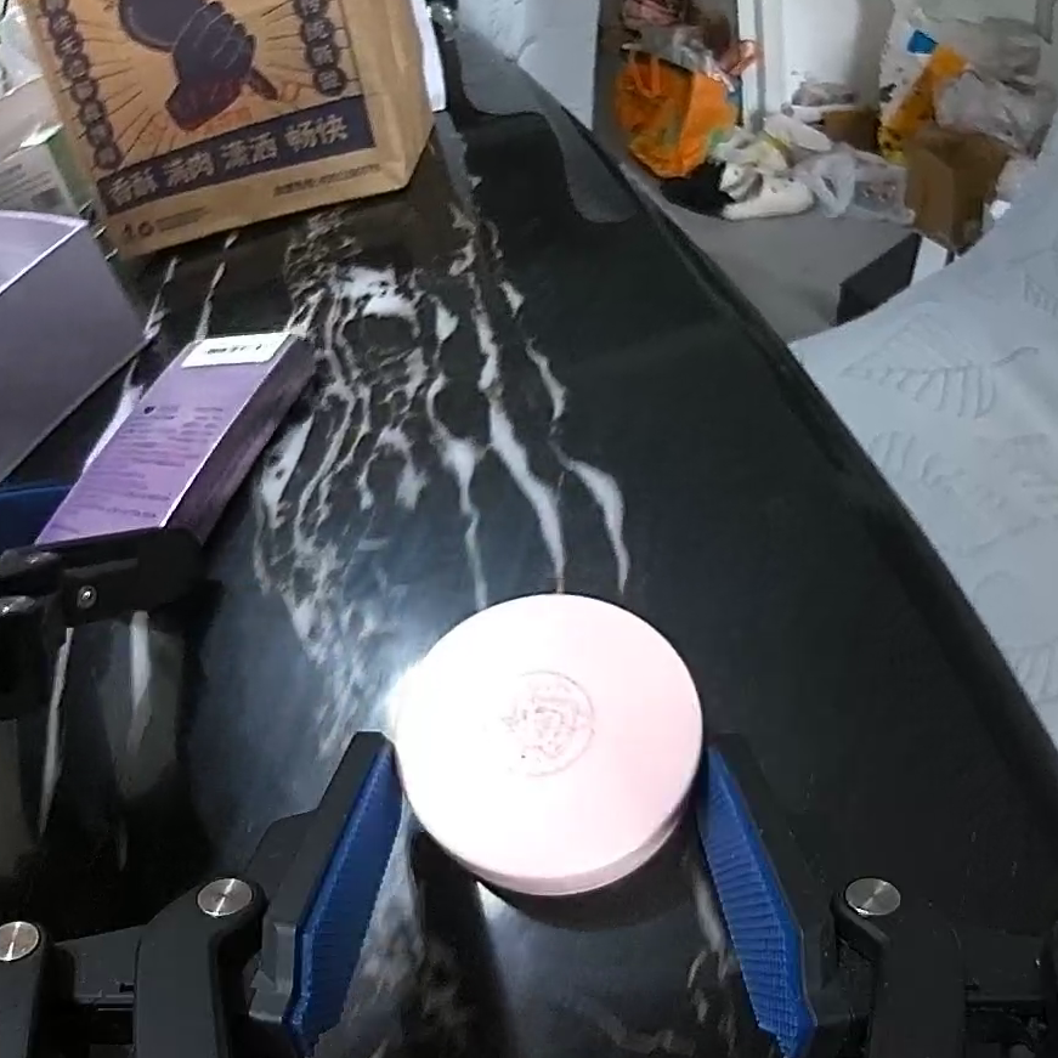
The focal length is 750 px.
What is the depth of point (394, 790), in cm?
11.7
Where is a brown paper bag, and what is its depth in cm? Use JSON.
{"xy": [250, 116], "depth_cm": 26.3}
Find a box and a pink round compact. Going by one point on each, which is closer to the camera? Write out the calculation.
Box: at (952, 165), depth ≈ 131.0 cm
Pink round compact: at (548, 730), depth ≈ 11.5 cm
Compare the depths: 11.5 < 131.0
Closer: pink round compact
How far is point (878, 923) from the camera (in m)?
0.071
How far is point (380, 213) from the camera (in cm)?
29.1
